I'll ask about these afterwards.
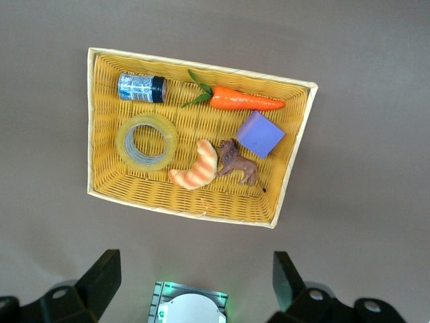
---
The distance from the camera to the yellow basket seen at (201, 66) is 429 mm.
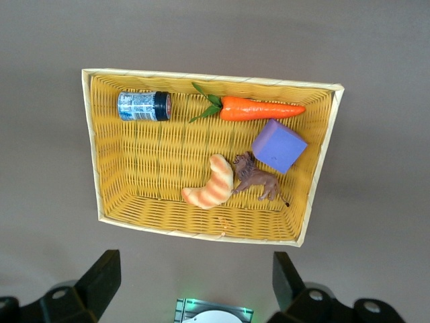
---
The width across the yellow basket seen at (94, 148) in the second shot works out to 384 mm.
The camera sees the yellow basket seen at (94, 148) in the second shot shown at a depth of 436 mm.
